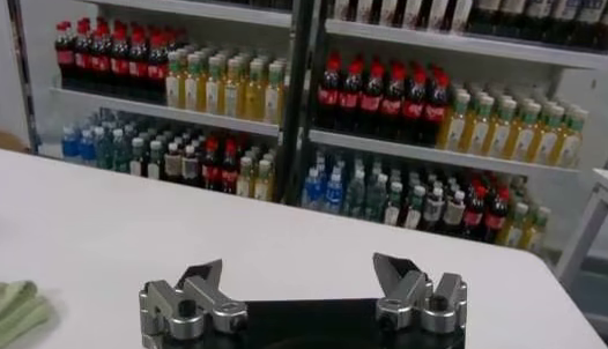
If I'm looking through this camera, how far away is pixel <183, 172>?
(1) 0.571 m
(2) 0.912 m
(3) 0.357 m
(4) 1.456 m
(4) 1.456 m
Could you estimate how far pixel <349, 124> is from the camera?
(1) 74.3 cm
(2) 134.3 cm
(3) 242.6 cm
(2) 134.3 cm
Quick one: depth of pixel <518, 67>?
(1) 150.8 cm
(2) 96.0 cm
(1) 150.8 cm
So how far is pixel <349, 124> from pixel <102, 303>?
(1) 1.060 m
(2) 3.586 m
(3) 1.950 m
(1) 1.060 m
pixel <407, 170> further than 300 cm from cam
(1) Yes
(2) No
(2) No
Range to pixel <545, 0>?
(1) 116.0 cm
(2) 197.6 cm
(1) 116.0 cm
